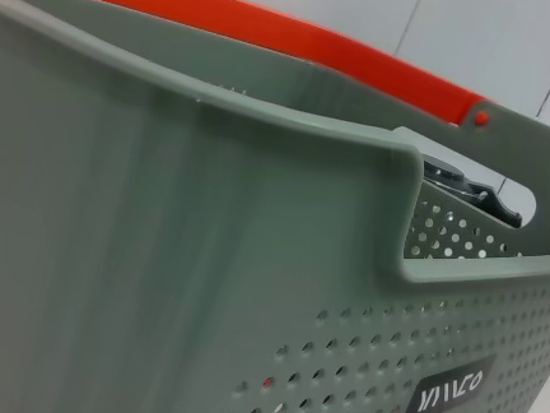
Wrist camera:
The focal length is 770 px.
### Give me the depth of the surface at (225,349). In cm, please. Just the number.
18.3

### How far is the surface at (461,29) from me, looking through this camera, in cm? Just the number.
72.1

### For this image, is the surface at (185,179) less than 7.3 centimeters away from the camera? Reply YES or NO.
NO

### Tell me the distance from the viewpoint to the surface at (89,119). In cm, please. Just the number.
15.5

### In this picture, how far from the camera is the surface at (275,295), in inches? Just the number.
7.3

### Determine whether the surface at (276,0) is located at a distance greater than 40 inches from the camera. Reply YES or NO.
NO

